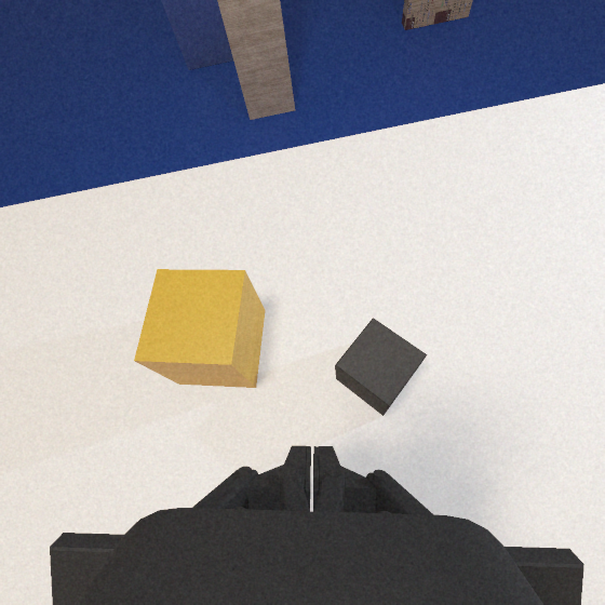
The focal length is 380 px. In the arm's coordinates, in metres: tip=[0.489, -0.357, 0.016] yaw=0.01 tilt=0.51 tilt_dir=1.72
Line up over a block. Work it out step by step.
Block: at (203, 327)
Going straight down, the gripper lands at: (324, 464)
Gap right in the image ≈ -0.065 m
Gap up in the image ≈ 0.070 m
Image right, in the arm's axes = (cos(yaw), sin(yaw)) = (cos(0.01), sin(0.01)) = (1.000, 0.010)
Image up, in the arm's axes = (-sin(yaw), cos(yaw)) = (-0.010, 1.000)
Move = gap right × image right + gap up × image up = -0.065 × (1.000, 0.010) + 0.070 × (-0.010, 1.000) = (-0.066, 0.069) m
Target = tip + move = (0.489, -0.357) + (-0.066, 0.069) = (0.423, -0.288) m
Distance to move = √((-0.066)² + 0.069²) = 0.095 m
Lined up already (within 0.02 m)? 0.095 ≥ 0.02, so no
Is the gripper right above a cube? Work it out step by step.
Cube: at (378, 365)
Going straight down, the gripper lands at: (324, 464)
Gap right in the image ≈ 0.034 m
Gap up in the image ≈ 0.054 m
Image right, in the arm's axes = (cos(yaw), sin(yaw)) = (cos(0.01), sin(0.01)) = (1.000, 0.010)
Image up, in the arm's axes = (-sin(yaw), cos(yaw)) = (-0.010, 1.000)
Move = gap right × image right + gap up × image up = 0.034 × (1.000, 0.010) + 0.054 × (-0.010, 1.000) = (0.033, 0.054) m
Target = tip + move = (0.489, -0.357) + (0.033, 0.054) = (0.522, -0.303) m
Distance to move = √(0.033² + 0.054²) = 0.063 m
Lined up (within 0.02 m)? 0.063 ≥ 0.02, so no
